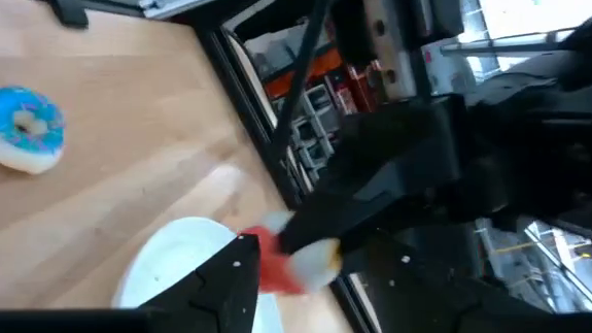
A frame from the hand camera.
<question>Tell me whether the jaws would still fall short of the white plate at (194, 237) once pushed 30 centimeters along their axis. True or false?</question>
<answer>false</answer>
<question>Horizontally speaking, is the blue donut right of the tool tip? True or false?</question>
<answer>false</answer>
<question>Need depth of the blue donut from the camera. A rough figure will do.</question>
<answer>18 centimeters</answer>
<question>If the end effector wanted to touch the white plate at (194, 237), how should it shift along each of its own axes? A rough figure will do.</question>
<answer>left 8 centimeters, down 9 centimeters and forward 15 centimeters</answer>
